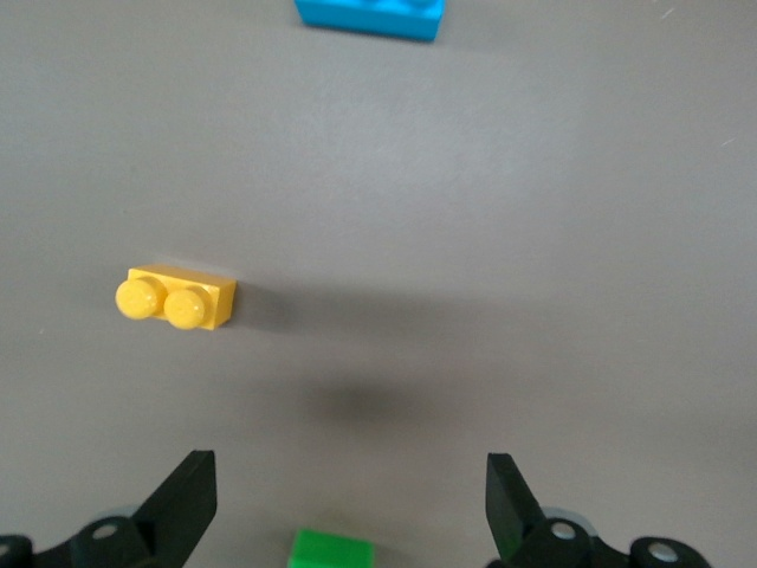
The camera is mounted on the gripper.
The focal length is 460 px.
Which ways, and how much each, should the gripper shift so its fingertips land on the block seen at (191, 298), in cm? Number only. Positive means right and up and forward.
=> -11.4, +4.4, +13.7
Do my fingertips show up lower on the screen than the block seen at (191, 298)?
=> yes
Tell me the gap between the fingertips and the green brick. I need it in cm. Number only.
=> 24.9
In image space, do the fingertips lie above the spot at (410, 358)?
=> no
